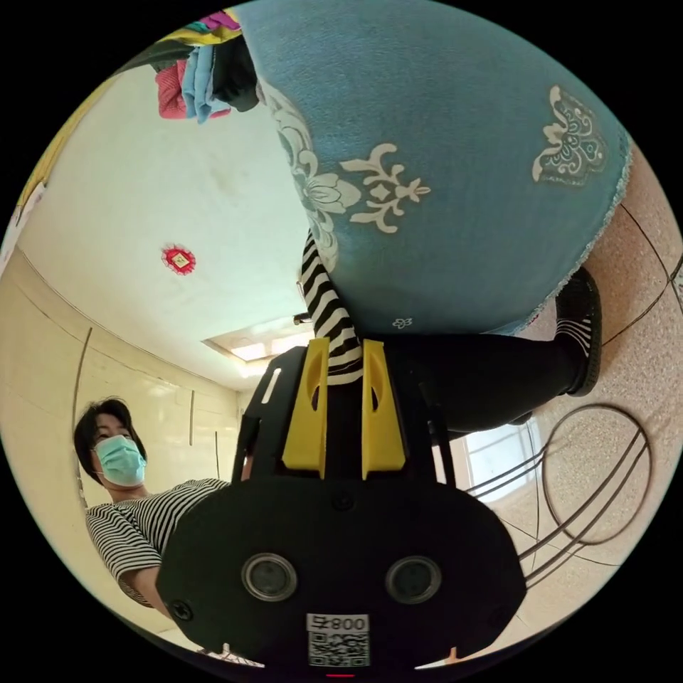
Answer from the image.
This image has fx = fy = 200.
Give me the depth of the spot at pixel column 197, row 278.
about 97.0 centimeters
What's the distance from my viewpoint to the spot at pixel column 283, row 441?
about 6.4 centimeters
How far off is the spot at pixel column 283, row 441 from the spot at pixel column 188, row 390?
about 288.9 centimeters
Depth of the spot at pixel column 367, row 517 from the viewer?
about 4.0 centimeters
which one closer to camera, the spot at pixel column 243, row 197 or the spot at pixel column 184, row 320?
the spot at pixel column 243, row 197
